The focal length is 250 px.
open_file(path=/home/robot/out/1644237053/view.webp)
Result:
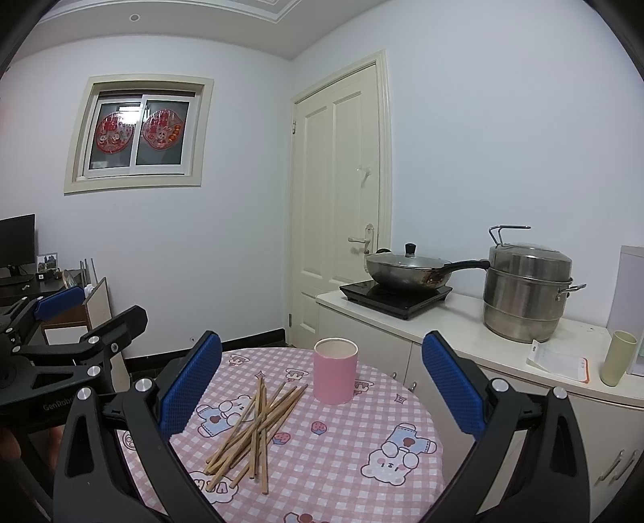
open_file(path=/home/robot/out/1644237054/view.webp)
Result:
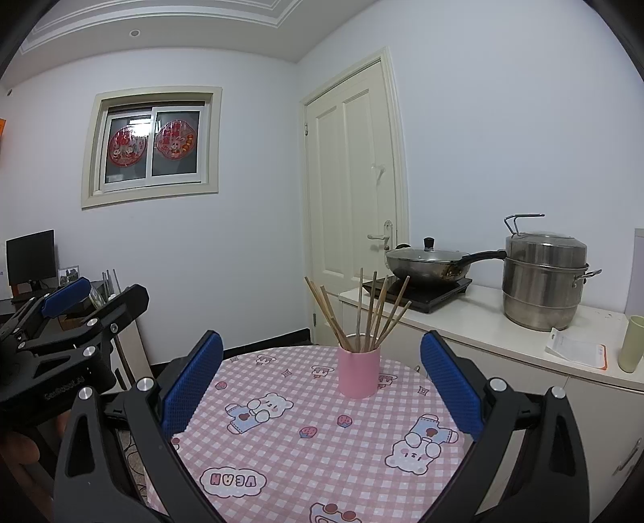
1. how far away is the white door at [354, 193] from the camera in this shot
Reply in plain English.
It's about 1458 millimeters away.
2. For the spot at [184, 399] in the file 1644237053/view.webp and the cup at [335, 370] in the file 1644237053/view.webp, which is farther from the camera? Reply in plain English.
The cup at [335, 370] in the file 1644237053/view.webp is farther.
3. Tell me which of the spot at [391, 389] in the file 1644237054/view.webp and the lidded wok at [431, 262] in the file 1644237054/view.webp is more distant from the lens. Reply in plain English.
The lidded wok at [431, 262] in the file 1644237054/view.webp, by depth.
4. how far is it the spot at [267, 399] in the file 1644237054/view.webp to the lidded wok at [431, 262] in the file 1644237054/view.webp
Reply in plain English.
Just about 580 millimeters.
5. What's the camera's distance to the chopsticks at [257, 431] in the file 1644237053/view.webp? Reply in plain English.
It's roughly 328 millimeters from the lens.
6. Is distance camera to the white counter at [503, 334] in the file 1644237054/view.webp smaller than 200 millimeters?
no
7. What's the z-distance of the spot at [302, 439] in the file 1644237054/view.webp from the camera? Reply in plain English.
I'd estimate 324 millimeters.
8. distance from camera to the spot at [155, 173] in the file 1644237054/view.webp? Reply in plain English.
Its depth is about 1394 millimeters.
